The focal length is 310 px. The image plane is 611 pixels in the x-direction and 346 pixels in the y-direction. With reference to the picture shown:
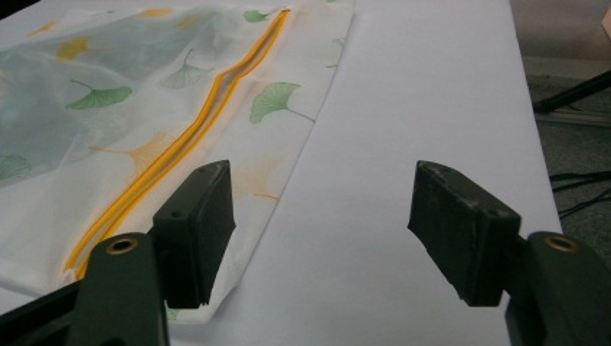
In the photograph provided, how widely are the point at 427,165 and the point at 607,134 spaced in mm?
1434

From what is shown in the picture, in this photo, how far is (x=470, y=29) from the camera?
303 mm

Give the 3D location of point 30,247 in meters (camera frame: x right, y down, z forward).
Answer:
(-0.168, 0.046, 0.191)

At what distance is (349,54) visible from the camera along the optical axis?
300 millimetres

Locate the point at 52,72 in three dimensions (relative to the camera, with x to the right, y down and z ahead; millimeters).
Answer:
(-246, -97, 302)

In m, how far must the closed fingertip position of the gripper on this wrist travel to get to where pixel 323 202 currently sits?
0.07

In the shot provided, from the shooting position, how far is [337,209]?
0.599ft

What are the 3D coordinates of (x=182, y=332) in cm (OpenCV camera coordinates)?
(-5.7, 7.5, 14.6)

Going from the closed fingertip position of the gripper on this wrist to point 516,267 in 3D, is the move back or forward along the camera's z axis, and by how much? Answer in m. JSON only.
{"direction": "back", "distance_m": 0.045}

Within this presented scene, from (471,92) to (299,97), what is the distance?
0.440ft

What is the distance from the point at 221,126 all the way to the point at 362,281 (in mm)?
161

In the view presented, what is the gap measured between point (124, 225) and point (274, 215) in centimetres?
9.4

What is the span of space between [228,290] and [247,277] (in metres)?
0.01

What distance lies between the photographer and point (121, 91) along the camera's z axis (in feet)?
0.93

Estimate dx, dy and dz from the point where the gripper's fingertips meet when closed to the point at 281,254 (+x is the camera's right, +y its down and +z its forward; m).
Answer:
(-0.021, 0.037, 0.054)

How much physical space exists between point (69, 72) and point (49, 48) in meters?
0.07

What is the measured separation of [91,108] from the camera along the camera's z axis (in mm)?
270

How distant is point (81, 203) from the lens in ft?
0.69

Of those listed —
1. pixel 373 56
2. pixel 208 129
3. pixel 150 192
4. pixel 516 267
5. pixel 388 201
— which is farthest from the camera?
pixel 373 56

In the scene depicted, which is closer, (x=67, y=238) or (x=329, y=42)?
(x=67, y=238)

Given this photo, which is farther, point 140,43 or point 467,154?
point 140,43

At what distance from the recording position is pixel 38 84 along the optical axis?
0.960ft

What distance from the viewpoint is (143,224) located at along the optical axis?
0.629 ft

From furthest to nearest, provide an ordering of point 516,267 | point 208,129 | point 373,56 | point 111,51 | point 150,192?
point 111,51
point 373,56
point 208,129
point 150,192
point 516,267

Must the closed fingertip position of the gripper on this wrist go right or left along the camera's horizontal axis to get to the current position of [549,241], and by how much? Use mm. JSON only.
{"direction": "right", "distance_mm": 43}

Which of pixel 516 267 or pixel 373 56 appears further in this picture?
pixel 373 56

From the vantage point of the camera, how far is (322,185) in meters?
0.20
